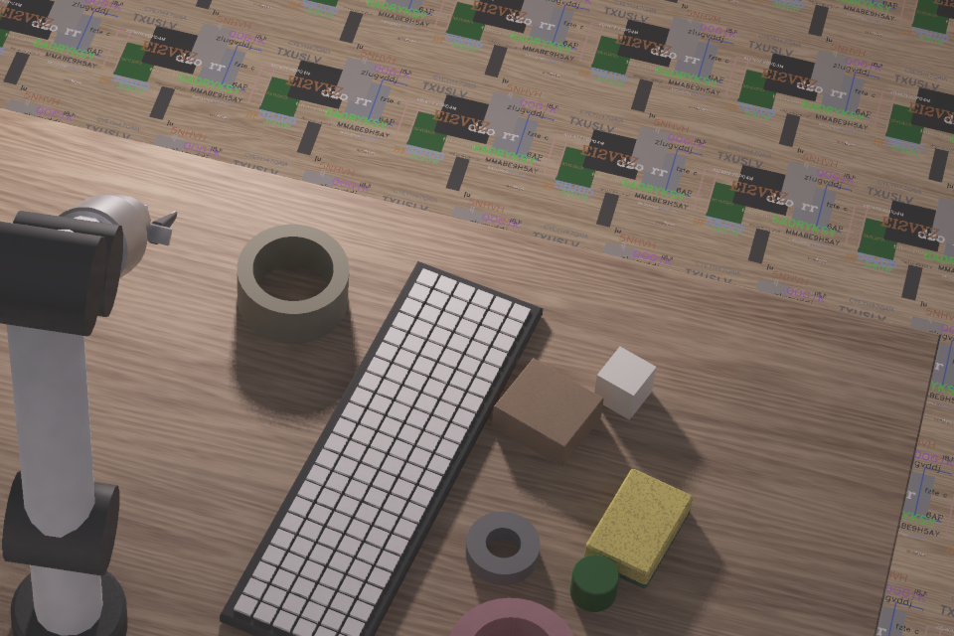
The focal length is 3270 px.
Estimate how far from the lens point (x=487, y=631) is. It's 9.4 ft away.
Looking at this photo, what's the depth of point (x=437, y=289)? The depth is 10.2 ft.
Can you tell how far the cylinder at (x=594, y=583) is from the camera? Close to 9.5 ft.
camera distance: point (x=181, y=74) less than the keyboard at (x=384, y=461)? no
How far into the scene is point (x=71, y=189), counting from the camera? The camera is 10.4 ft from point (x=71, y=189).
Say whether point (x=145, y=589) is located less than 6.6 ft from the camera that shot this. no
